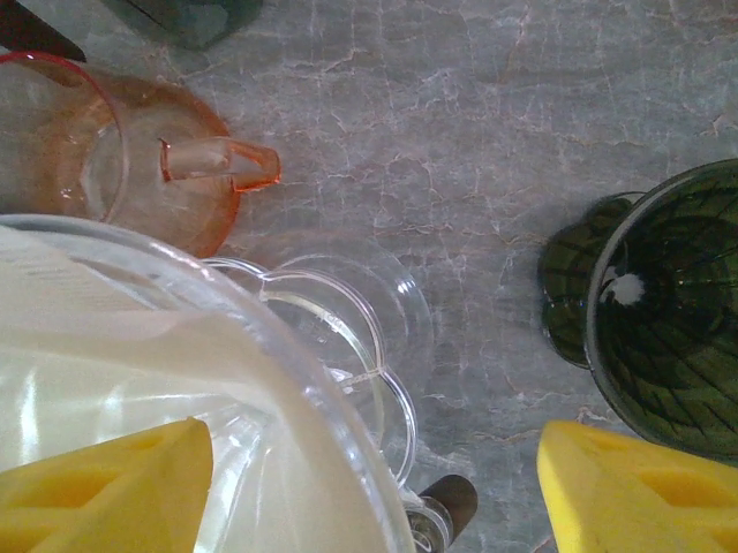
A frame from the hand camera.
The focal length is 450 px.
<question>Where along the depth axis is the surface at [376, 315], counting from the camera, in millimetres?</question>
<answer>Approx. 243 mm</answer>
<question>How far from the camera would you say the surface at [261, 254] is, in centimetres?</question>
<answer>Approx. 24.6 cm</answer>
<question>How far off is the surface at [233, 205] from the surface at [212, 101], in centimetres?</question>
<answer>Approx. 6.0 cm</answer>
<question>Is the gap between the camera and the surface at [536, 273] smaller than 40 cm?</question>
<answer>Yes</answer>
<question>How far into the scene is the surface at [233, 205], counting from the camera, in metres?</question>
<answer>Approx. 0.233 m</answer>
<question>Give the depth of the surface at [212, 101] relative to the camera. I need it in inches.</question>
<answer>Approx. 9.5 in</answer>
